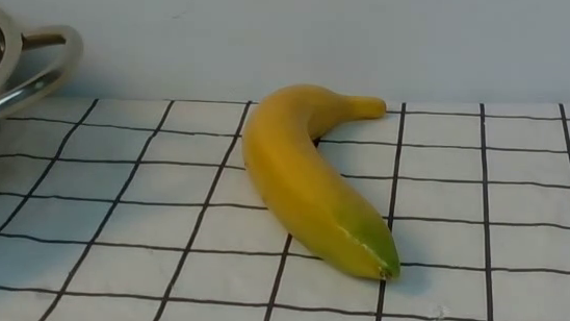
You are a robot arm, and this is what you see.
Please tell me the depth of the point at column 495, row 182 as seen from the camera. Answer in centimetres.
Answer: Estimated at 51.0 centimetres.
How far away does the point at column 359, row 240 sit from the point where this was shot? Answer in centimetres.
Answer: Approximately 42.1 centimetres.
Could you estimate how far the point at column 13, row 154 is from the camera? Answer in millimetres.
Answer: Estimated at 555 millimetres.
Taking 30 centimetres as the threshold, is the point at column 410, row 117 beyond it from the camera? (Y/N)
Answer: Y
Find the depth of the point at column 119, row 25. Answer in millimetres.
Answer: The depth is 598 millimetres.
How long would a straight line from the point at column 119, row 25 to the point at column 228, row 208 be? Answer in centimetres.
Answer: Around 16.6 centimetres, point to point.
